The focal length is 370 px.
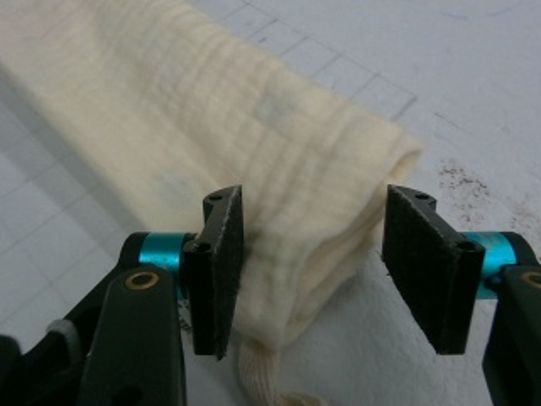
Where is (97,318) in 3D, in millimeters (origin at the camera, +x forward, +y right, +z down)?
(62, -29, 19)

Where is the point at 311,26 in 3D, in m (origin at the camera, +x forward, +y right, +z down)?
(0.175, 0.020, -0.085)

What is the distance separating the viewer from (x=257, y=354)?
8.9cm

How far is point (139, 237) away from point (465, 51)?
0.165m

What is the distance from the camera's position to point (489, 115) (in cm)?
14.5

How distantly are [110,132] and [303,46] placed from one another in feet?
0.311

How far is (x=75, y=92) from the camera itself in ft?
0.449

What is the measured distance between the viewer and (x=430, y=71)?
15.8 centimetres

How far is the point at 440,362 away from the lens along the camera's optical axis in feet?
0.322

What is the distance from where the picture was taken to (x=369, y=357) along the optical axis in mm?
99

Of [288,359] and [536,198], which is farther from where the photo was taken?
[536,198]

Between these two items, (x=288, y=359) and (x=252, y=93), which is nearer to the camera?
(x=288, y=359)

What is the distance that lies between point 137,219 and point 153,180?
1.2 centimetres

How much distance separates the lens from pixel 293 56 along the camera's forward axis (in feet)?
0.535

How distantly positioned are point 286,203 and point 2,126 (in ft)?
0.394

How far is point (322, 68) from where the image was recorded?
0.159 meters

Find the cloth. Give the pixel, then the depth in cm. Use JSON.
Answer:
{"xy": [291, 210], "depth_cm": 9.5}

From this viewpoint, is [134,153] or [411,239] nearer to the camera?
[411,239]
